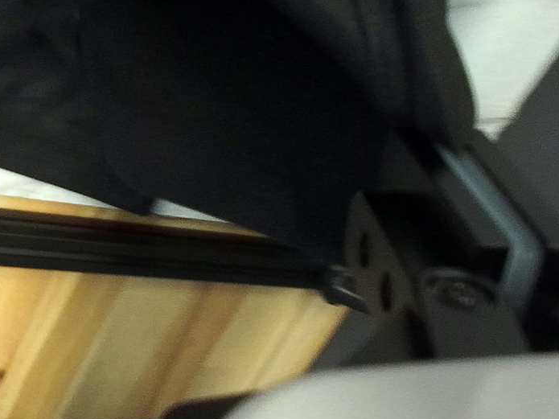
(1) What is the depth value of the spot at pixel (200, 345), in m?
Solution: About 0.534 m
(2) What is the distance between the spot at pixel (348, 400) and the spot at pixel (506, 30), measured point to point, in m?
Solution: About 0.426 m
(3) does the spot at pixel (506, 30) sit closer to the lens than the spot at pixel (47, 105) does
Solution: No
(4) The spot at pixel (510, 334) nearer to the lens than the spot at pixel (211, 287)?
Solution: Yes
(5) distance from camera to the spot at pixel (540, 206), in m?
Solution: About 0.138 m
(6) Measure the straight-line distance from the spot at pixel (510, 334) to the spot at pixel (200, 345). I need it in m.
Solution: About 0.433 m
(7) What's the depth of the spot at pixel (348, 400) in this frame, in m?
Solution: About 0.081 m
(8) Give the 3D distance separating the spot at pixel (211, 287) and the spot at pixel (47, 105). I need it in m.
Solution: About 0.194 m
